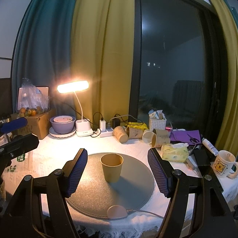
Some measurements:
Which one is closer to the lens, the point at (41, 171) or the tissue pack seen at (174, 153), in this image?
I'd say the point at (41, 171).
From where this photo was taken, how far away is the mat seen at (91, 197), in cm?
The camera is 25.4 cm from the mat seen at (91, 197).
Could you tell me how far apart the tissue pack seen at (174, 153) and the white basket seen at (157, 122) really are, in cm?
About 24.9 cm, straight-line.
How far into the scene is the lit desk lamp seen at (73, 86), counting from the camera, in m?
0.486 m or so.
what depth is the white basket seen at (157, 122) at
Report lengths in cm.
63.4 cm, roughly.
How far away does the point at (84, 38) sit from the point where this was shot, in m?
It's roughly 0.489 m from the lens.
